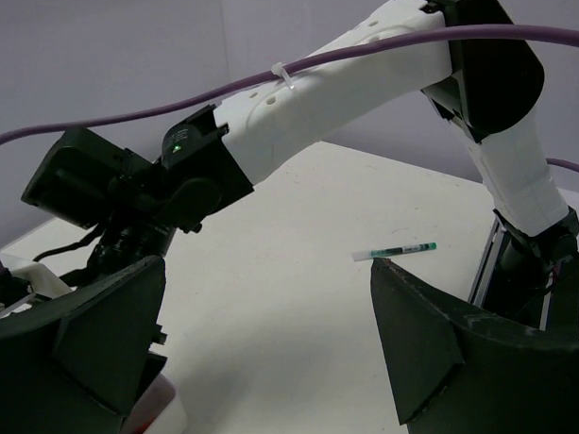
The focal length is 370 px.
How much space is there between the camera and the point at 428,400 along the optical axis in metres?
0.090

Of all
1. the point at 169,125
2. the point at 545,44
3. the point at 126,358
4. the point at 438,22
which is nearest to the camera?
the point at 126,358

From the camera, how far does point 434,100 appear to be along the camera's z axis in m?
0.358

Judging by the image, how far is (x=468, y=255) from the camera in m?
0.603

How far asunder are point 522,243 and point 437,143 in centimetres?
37.6

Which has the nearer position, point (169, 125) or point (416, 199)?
point (416, 199)

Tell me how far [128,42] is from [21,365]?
2.697ft

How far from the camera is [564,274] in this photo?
0.560 m

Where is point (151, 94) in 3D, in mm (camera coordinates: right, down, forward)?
(-312, -276, 830)

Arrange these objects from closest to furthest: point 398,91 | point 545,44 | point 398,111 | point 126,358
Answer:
point 126,358 < point 398,91 < point 545,44 < point 398,111

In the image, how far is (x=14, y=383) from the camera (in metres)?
0.065

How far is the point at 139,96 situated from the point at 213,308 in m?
0.532

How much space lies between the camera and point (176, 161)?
27.9 cm

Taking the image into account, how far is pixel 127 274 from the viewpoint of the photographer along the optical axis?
0.118m

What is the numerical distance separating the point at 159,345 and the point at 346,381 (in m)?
0.245

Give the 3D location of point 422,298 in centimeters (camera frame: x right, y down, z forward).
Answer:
(3.5, 2.2, 9.8)

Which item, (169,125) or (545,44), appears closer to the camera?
(545,44)

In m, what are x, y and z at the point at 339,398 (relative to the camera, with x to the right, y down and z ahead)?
(0.058, 0.211, 0.425)

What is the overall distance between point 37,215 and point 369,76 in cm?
69.1

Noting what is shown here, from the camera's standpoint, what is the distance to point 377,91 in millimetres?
288

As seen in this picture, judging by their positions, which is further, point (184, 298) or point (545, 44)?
point (545, 44)

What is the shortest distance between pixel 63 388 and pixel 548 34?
315 mm

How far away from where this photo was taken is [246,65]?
0.975 meters
